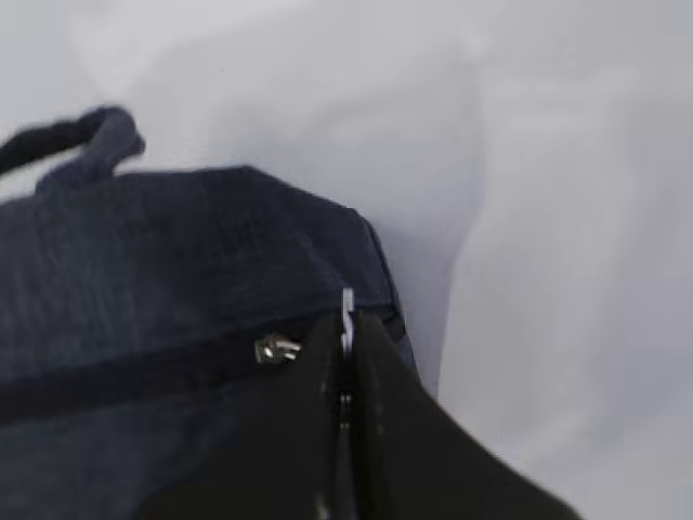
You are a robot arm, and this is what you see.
Which of these two is further from the camera: pixel column 536, row 255, pixel column 233, row 480? -> pixel column 536, row 255
Determine the distance from pixel column 536, row 255 to pixel column 650, row 117. (in cm) -> 10.3
Work out which of pixel column 344, row 21 and pixel column 650, row 117 is closer to the camera. -> pixel column 650, row 117
What distance separates pixel column 557, row 342 from the camera (cm)? -> 29.8
Could you estimate how far pixel column 394, row 100 is from the camera (cm)? -> 34.0
How far is pixel column 394, row 100 away from pixel column 344, row 21 (cm)? -> 6.7
